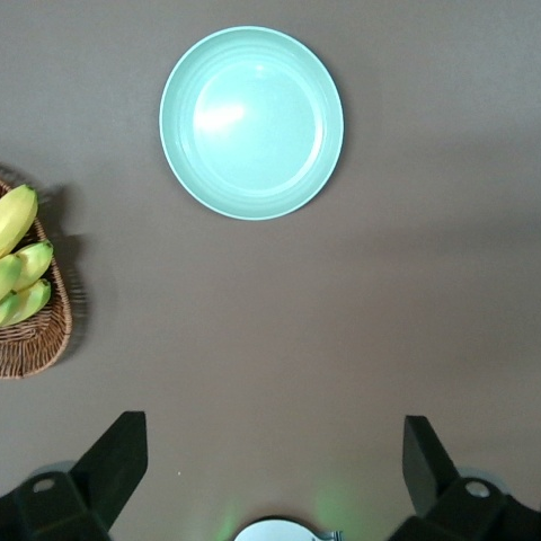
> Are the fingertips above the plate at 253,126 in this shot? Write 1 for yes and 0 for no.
0
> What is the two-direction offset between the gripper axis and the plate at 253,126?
left 4.7 cm, then up 20.0 cm
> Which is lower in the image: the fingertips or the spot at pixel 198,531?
the spot at pixel 198,531
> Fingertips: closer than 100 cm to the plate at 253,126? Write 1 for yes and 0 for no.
1
